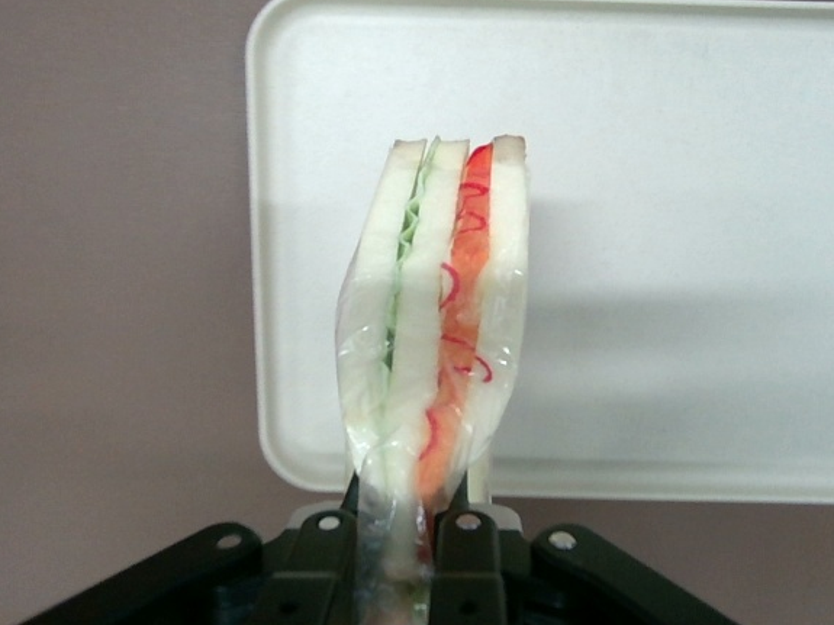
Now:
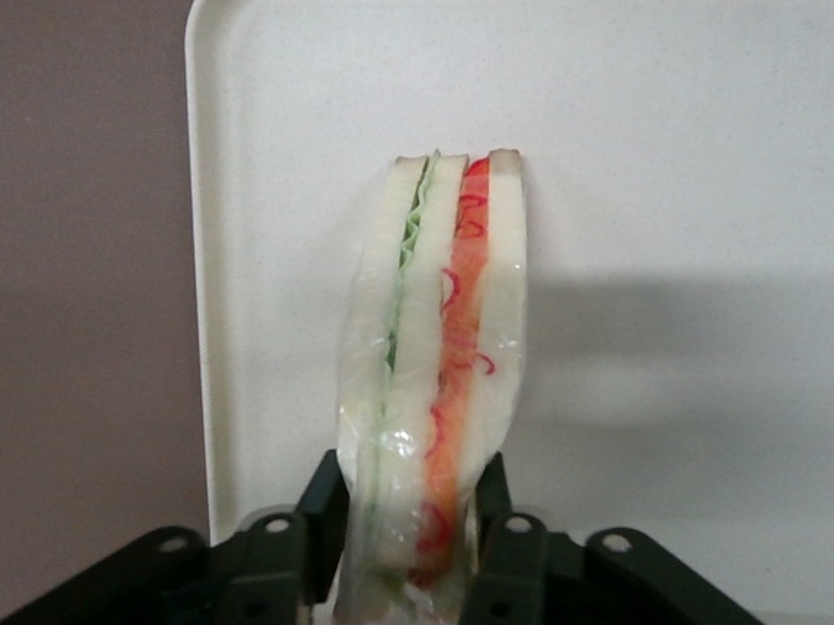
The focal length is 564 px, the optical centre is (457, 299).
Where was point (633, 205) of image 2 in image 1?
[562, 169]
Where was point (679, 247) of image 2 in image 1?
[595, 198]
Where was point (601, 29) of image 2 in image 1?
[538, 47]
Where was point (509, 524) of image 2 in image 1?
on the gripper
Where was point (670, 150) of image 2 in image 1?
[587, 130]
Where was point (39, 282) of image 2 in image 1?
[129, 228]
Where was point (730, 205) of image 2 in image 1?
[629, 169]
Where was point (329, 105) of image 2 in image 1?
[349, 98]
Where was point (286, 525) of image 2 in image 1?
on the gripper
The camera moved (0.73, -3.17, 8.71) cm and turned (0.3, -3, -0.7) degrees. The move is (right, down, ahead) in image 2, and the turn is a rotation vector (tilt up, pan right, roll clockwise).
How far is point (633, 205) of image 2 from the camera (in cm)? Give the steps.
Match in image 1: (562, 169)
Lens distortion: small
Without the rotation = (562, 169) rotated by (-0.3, 3, 0.7) degrees = (594, 172)
Shift in x = 594 − 633 = -39 px
Pixels from centre = 594 − 457 = 137 px
Depth = (focal length × move right − pixels from centre × move ahead) / shift = (564 × 0.73 − 137 × 8.71) / (-39) = (411.72 − 1193.27) / (-39) = -781.55 / (-39) = 20.0 cm
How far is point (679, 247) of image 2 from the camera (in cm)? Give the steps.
Match in image 1: (595, 198)
Lens distortion: small
Without the rotation = (595, 198) rotated by (-0.3, 3, 0.7) degrees = (628, 202)
Shift in x = 628 − 679 = -51 px
Pixels from centre = 628 − 457 = 171 px
Depth = (focal length × move right − pixels from centre × move ahead) / shift = (564 × 0.73 − 171 × 8.71) / (-51) = (411.72 − 1489.41) / (-51) = -1077.69 / (-51) = 21.1 cm
